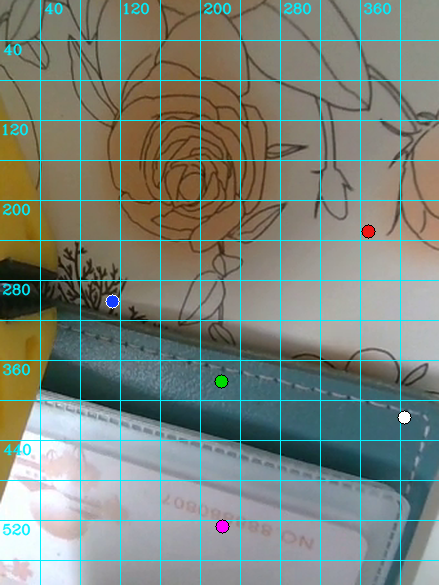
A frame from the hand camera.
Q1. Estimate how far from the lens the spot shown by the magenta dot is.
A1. Approximately 9.1 centimetres.

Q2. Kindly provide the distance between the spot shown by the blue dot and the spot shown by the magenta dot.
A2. Approximately 4.5 centimetres.

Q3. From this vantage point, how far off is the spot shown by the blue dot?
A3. Approximately 9.1 centimetres.

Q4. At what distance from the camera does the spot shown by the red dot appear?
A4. Approximately 7.5 centimetres.

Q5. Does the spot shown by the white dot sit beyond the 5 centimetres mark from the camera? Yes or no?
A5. Yes.

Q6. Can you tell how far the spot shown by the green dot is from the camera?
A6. Approximately 8.7 centimetres.

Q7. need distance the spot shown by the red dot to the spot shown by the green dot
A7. Approximately 3.5 centimetres.

